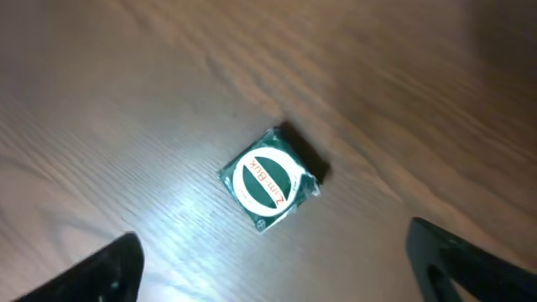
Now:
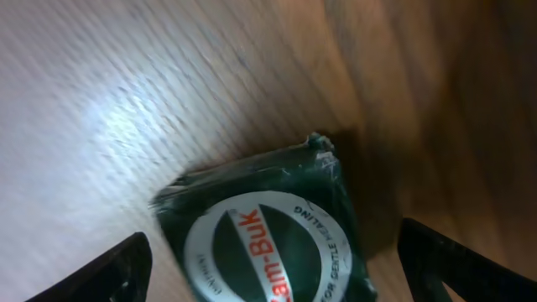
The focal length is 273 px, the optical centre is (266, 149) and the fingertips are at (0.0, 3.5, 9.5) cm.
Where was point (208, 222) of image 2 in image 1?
[238, 172]
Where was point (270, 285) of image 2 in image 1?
[273, 192]
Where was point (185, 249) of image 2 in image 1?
[234, 188]
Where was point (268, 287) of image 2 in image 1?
[272, 193]
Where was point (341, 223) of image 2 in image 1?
[286, 152]
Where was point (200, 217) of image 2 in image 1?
[234, 171]
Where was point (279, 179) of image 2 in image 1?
[257, 143]
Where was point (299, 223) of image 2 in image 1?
[271, 159]
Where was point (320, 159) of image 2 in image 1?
[268, 131]
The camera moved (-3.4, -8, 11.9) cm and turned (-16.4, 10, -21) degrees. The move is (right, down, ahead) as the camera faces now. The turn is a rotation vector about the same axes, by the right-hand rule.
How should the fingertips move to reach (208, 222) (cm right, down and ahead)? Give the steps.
Match in image 1: (238, 172)
Lens distortion: small
Without the rotation = (238, 172) rotated by (16.4, -10, 21) degrees = (196, 73)
Parallax in y = 73 − 222 = -149 px
Pixels from centre = 73 − 149 = -76 px
Depth = (focal length × move down − pixels from centre × move ahead) / parallax = (273 × (-8) − (-76) × 11.9) / (-149) = (-2184 − (-904.4)) / (-149) = -1279.6 / (-149) = 8.6 cm
Right of the camera = (x − centre x) × depth / focal length = (208 − 266) × 8.6 / 273 = -1.8 cm
Down from the camera = (y − centre y) × depth / focal length = (222 − 149) × 8.6 / 273 = 2.3 cm
Offset = (right, down, depth) − fingertips = (-1.8, 2.3, 8.6) − (0.0, 3.5, 9.5) = (-1.8, -1.2, -0.9) cm
Between the fingers? maybe
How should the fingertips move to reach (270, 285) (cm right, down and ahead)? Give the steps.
Match in image 1: (273, 192)
Lens distortion: small
Without the rotation = (273, 192) rotated by (16.4, -10, 21) degrees = (224, 106)
Parallax in y = 106 − 285 = -179 px
Pixels from centre = 106 − 149 = -43 px
Depth = (focal length × move down − pixels from centre × move ahead) / parallax = (273 × (-8) − (-43) × 11.9) / (-179) = (-2184 − (-511.7)) / (-179) = -1672.3 / (-179) = 9.3 cm
Right of the camera = (x − centre x) × depth / focal length = (270 − 266) × 9.3 / 273 = 0.1 cm
Down from the camera = (y − centre y) × depth / focal length = (285 − 149) × 9.3 / 273 = 4.6 cm
Offset = (right, down, depth) − fingertips = (0.1, 4.6, 9.3) − (0.0, 3.5, 9.5) = (0.1, 1.1, -0.2) cm
Between the fingers? maybe
